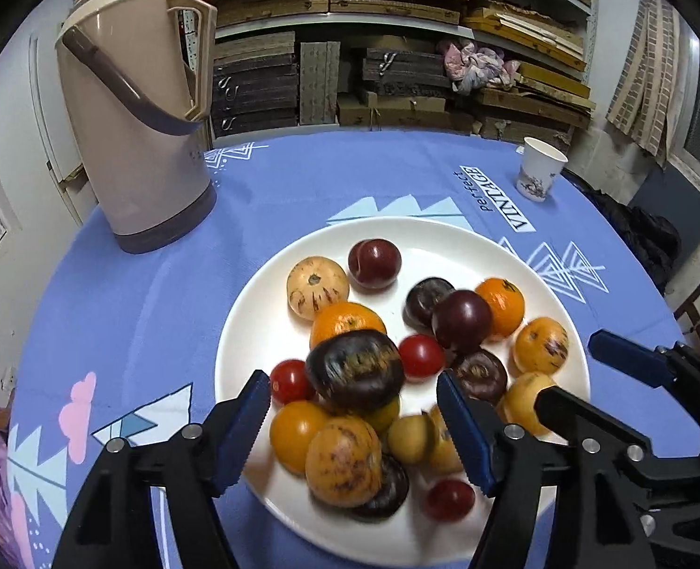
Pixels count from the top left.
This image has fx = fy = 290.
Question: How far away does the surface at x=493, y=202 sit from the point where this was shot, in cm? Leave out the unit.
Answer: 34.9

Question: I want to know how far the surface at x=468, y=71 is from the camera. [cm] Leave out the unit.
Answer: 87.6

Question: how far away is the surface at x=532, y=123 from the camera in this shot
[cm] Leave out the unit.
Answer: 103.4

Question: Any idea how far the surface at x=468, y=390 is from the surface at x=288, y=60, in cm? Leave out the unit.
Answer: 126.0

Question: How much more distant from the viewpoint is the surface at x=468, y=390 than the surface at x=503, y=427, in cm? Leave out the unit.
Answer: 8.5

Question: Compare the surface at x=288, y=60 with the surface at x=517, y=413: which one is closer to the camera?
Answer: surface at x=517, y=413

